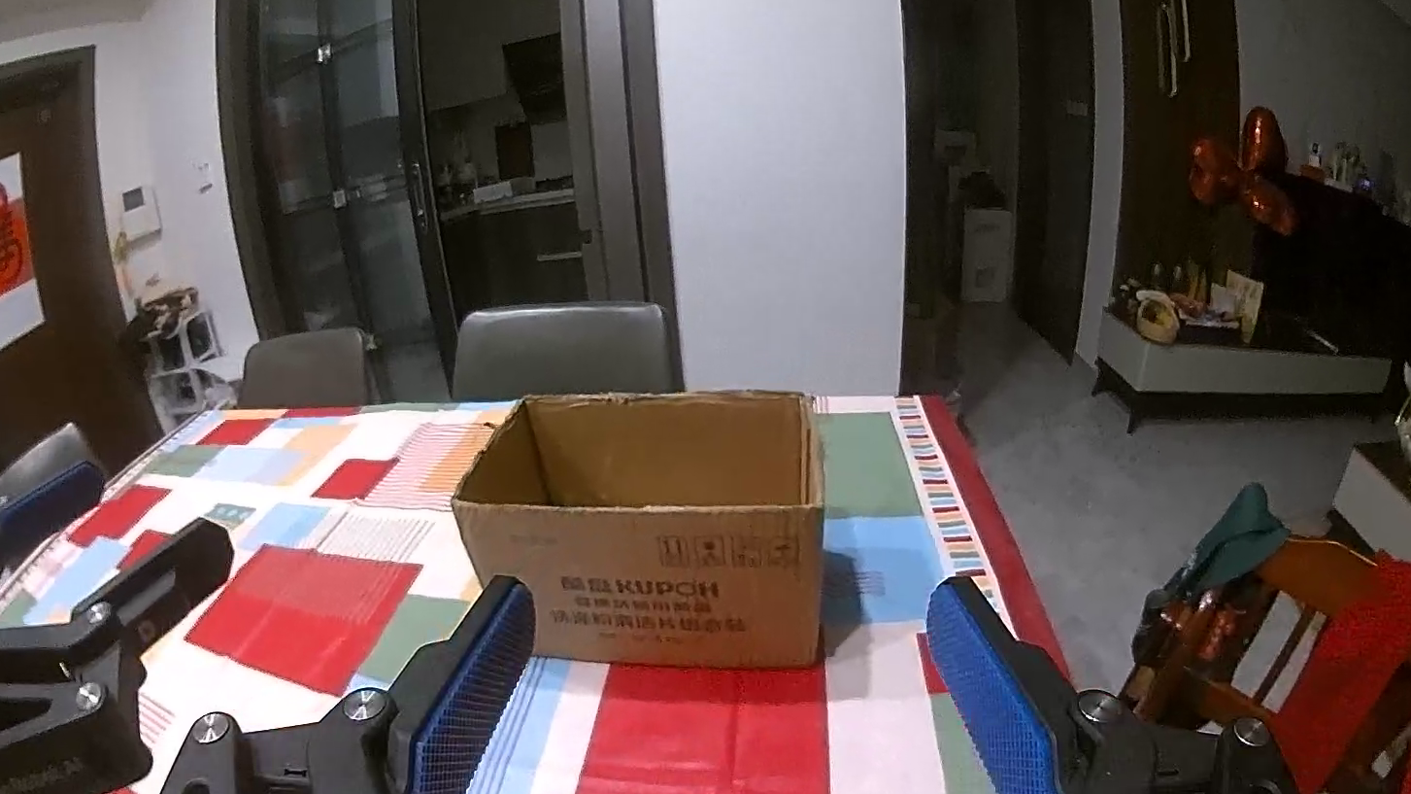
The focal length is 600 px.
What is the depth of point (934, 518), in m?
0.540
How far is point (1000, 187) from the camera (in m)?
3.254
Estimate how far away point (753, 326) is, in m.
1.555
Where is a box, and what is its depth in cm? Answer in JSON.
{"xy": [660, 528], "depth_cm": 33.5}
